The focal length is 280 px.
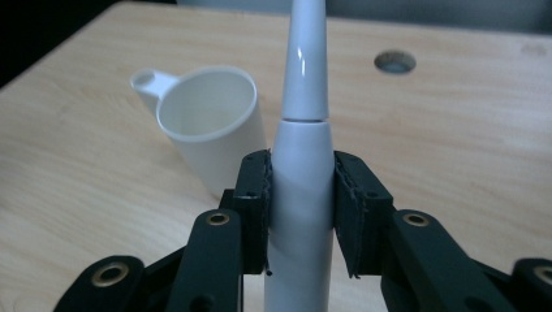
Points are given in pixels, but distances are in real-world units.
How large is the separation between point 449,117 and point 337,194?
255 millimetres

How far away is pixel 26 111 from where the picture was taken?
397 millimetres

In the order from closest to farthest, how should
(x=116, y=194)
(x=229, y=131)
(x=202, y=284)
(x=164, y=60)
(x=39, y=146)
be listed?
(x=202, y=284)
(x=229, y=131)
(x=116, y=194)
(x=39, y=146)
(x=164, y=60)

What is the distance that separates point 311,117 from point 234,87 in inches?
6.00

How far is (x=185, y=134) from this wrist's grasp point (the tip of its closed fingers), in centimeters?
15.1

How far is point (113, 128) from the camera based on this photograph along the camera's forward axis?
1.148ft

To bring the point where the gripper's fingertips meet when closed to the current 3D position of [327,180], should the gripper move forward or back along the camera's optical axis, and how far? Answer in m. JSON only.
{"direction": "back", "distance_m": 0.022}

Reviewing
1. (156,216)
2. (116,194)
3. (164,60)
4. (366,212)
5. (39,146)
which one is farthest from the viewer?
(164,60)

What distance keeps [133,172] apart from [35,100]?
0.800ft

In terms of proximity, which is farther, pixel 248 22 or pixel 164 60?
pixel 248 22

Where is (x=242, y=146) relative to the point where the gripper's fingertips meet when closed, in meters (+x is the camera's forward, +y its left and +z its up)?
(0.097, 0.033, 0.014)

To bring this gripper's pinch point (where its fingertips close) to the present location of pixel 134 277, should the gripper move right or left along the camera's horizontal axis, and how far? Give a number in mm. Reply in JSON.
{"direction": "left", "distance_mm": 36}

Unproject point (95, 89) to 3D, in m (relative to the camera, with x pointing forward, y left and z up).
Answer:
(0.404, 0.259, 0.096)

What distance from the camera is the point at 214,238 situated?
0.063 m

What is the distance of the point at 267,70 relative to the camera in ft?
1.223

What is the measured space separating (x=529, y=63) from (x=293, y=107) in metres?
0.370

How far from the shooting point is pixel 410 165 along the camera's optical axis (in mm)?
261

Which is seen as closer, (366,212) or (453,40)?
(366,212)

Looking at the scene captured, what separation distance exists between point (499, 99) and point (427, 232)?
0.310 m

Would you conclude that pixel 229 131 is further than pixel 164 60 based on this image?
No

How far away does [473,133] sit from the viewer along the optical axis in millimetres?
271

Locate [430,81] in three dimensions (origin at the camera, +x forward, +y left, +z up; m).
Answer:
(0.320, -0.176, 0.085)

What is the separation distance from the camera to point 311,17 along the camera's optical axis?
0.292ft

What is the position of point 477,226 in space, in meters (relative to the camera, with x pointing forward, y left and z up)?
(0.221, -0.159, -0.056)

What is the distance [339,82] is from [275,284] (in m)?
0.287

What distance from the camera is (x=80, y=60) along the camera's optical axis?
459 millimetres

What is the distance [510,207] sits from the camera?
0.742 feet
